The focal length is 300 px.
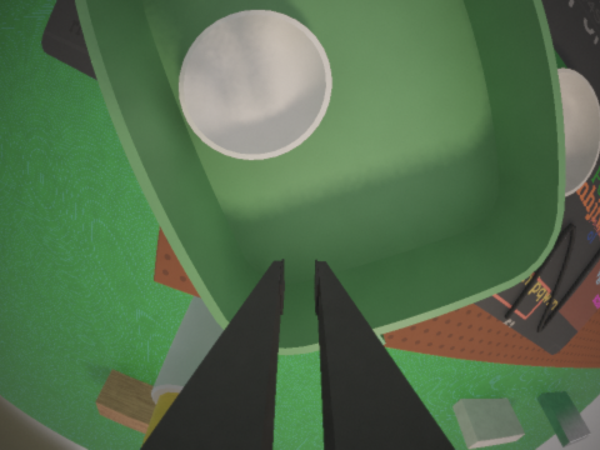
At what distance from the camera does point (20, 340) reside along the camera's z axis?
4.920 feet

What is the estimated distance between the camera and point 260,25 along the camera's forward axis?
0.450ft

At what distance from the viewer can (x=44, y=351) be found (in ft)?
4.960

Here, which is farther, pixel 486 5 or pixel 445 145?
pixel 445 145

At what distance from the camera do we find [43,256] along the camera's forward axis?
1.149m

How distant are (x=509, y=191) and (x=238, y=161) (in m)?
0.187

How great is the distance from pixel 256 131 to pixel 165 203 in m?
0.070

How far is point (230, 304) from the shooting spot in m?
0.167

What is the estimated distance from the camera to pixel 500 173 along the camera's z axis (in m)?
0.181

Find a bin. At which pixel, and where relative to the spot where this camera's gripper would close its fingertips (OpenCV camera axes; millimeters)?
(384,165), offset (54, -59, 57)

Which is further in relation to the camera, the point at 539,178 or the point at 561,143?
the point at 539,178

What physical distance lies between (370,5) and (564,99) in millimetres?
166

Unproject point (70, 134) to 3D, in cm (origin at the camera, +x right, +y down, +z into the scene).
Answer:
(-90.5, -35.6, 90.5)

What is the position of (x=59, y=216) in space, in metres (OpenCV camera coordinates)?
(-1.089, -0.037, 1.054)

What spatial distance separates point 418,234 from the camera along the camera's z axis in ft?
0.672

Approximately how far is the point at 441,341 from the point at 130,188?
1.106 meters

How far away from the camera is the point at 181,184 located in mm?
152

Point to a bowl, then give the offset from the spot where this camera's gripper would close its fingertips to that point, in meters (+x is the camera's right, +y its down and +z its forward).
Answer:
(255, 84), offset (-0.026, -0.103, 0.034)

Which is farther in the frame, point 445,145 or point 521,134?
point 445,145
